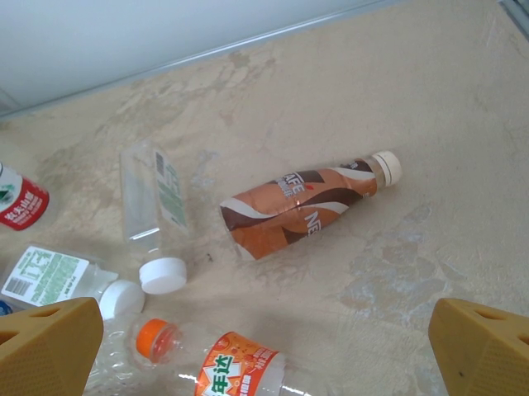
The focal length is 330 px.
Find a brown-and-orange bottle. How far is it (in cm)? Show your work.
Position in the image: (283, 210)
Opposite edges: (230, 234), (397, 160)
Size in the image = sqrt((397 - 230)**2 + (234 - 160)**2) = 183 px
True size ~ 16.0 cm
Depth = focal length * true size / size in the image = 330 * 16.0 / 183 = 28.9 cm
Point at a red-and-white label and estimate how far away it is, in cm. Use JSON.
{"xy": [25, 200], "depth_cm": 37.8}
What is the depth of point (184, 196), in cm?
37.8
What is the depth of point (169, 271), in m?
0.280
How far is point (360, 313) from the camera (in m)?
0.262
